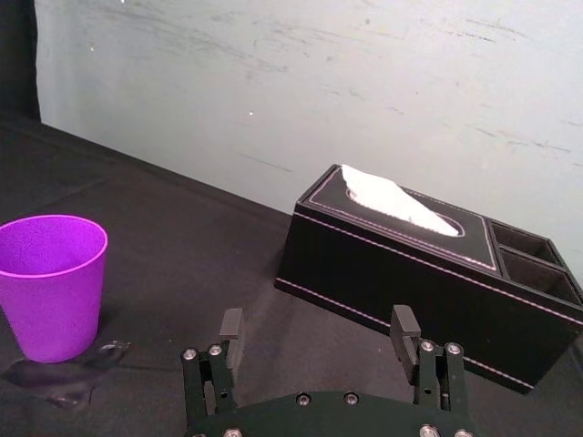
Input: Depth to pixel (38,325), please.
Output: ~20.9 centimetres
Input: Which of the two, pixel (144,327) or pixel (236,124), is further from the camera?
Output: pixel (236,124)
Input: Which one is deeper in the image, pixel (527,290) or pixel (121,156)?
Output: pixel (121,156)
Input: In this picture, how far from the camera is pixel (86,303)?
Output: ~22.0 centimetres
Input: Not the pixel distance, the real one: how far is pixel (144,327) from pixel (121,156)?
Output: ~33.0 centimetres
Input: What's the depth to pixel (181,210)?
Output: ~42.8 centimetres
